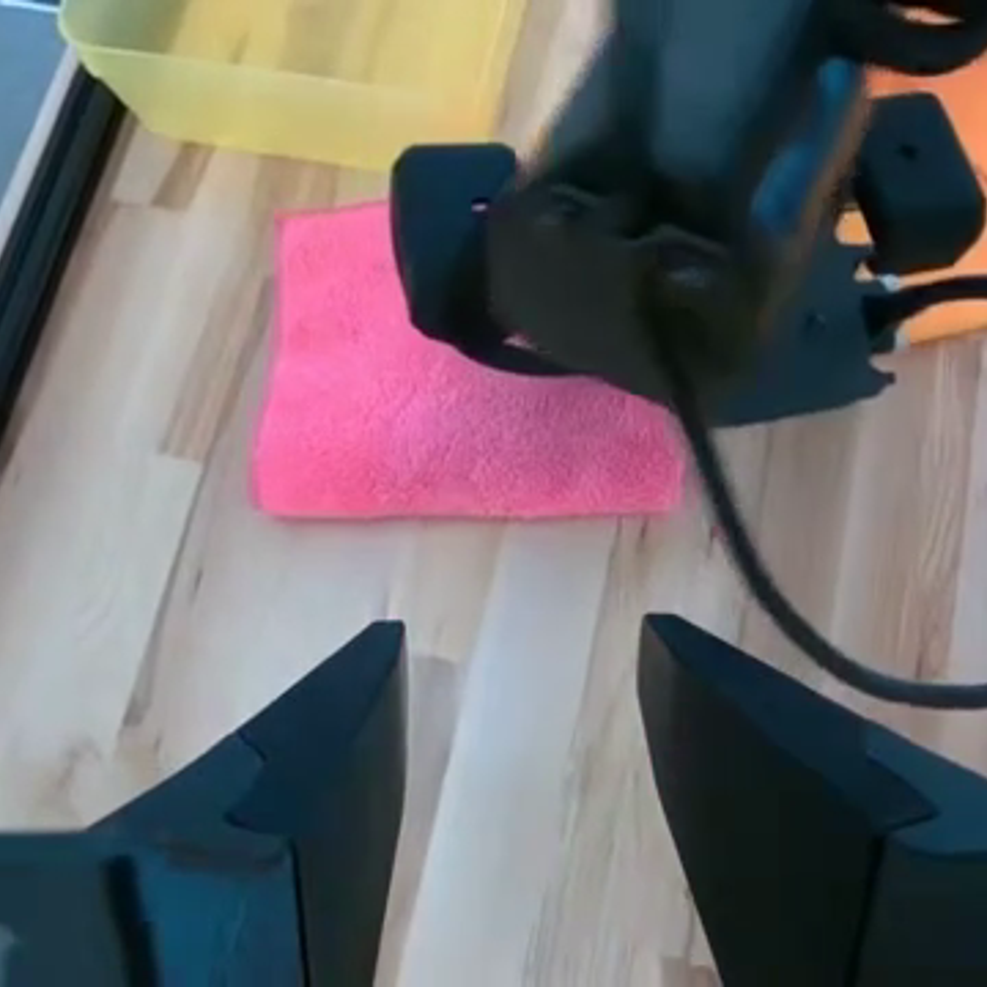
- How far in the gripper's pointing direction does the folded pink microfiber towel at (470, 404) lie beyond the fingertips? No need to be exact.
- 11 inches
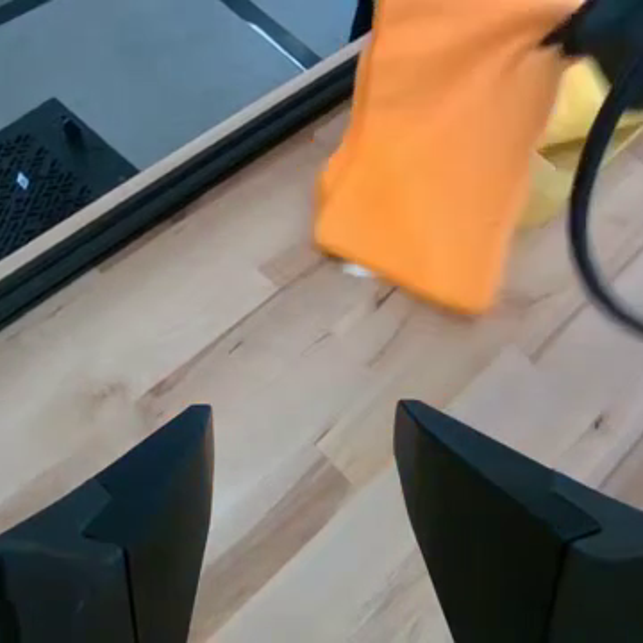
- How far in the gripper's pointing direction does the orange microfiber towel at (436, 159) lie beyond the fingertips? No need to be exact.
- 12 inches
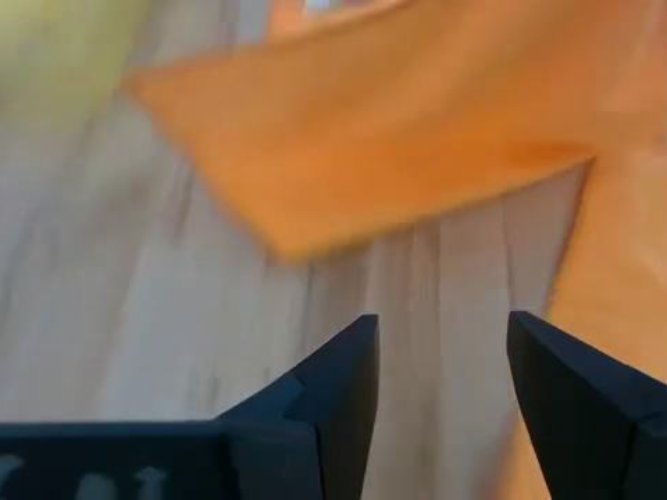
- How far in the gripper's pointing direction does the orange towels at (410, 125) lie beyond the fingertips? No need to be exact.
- 9 inches
